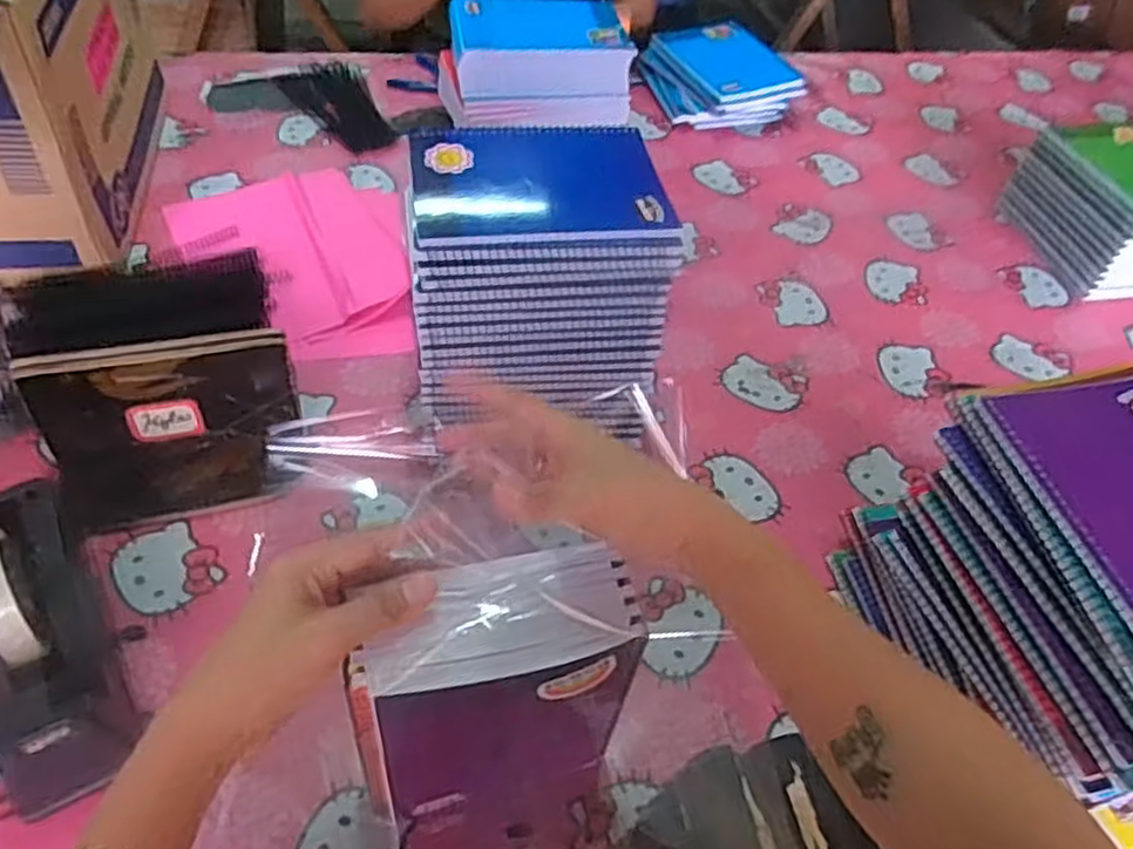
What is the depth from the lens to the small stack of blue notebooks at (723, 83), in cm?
126.8
